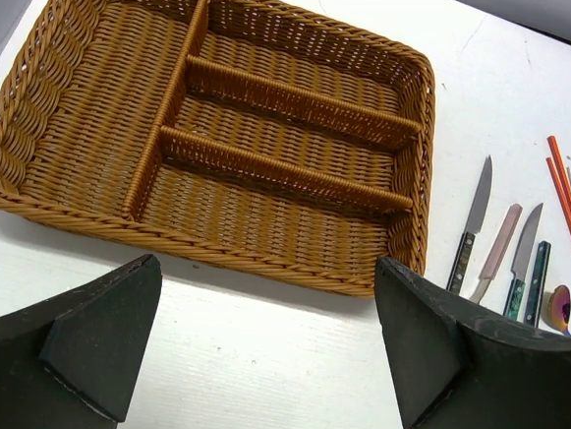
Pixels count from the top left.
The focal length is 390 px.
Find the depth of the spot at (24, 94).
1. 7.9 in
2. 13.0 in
2
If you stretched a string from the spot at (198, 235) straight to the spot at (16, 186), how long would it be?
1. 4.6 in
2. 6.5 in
2
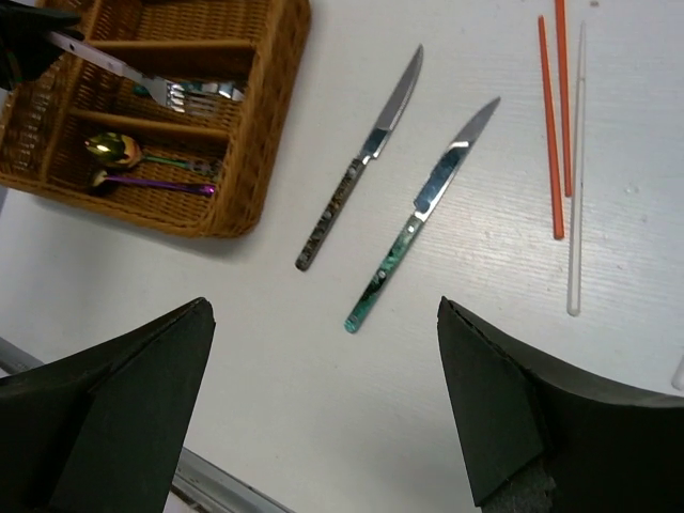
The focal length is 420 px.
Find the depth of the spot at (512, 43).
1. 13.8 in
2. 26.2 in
1
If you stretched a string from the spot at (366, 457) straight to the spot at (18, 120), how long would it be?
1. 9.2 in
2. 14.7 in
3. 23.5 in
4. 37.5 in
3
